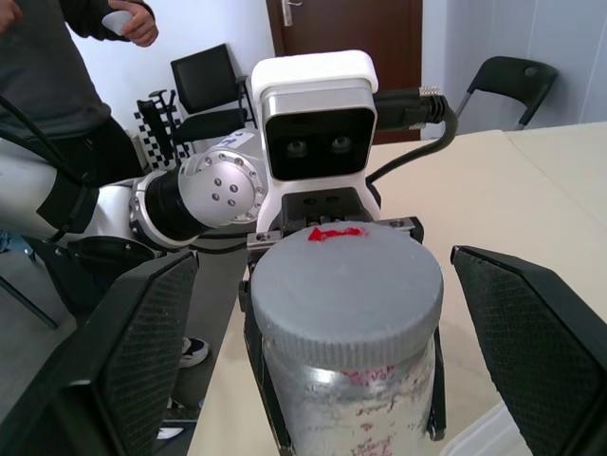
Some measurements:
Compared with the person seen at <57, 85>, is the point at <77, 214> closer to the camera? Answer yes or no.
yes
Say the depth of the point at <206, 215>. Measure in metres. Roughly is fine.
about 0.27 metres
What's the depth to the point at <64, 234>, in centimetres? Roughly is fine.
about 28 centimetres
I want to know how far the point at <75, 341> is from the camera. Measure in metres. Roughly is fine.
about 0.06 metres
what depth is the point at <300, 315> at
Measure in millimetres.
about 82 millimetres
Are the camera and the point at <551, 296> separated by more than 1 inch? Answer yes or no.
yes
